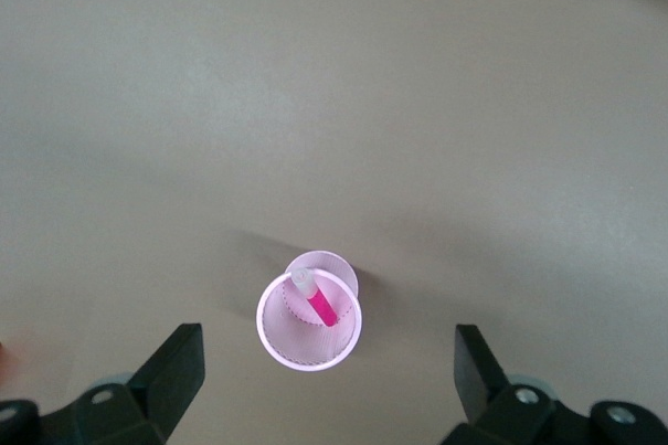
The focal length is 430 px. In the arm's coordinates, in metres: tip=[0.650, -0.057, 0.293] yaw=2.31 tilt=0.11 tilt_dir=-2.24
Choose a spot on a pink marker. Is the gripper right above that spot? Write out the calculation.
Pink marker: at (303, 277)
Going straight down, the gripper lands at: (352, 253)
Offset right in the image ≈ -0.037 m
Offset up in the image ≈ -0.006 m
Image right, in the arm's axes = (cos(yaw), sin(yaw)) = (cos(2.31), sin(2.31)) = (-0.674, 0.739)
Image up, in the arm's axes = (-sin(yaw), cos(yaw)) = (-0.739, -0.674)
Move = offset right × image right + offset up × image up = -0.037 × (-0.674, 0.739) + (-0.006) × (-0.739, -0.674) = (0.029, -0.023) m
Goal = tip + move = (0.650, -0.057) + (0.029, -0.023) = (0.679, -0.080) m
Distance to move = √(0.029² + (-0.023)²) = 0.037 m
Lined up (within 0.02 m)? 0.037 ≥ 0.02, so no
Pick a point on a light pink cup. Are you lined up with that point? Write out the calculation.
Light pink cup: at (293, 332)
Going straight down, the gripper lands at: (352, 253)
Offset right in the image ≈ -0.058 m
Offset up in the image ≈ -0.073 m
Image right, in the arm's axes = (cos(yaw), sin(yaw)) = (cos(2.31), sin(2.31)) = (-0.674, 0.739)
Image up, in the arm's axes = (-sin(yaw), cos(yaw)) = (-0.739, -0.674)
Move = offset right × image right + offset up × image up = -0.058 × (-0.674, 0.739) + (-0.073) × (-0.739, -0.674) = (0.093, 0.006) m
Goal = tip + move = (0.650, -0.057) + (0.093, 0.006) = (0.743, -0.051) m
Distance to move = √(0.093² + 0.006²) = 0.093 m
Lined up (within 0.02 m)? 0.093 ≥ 0.02, so no
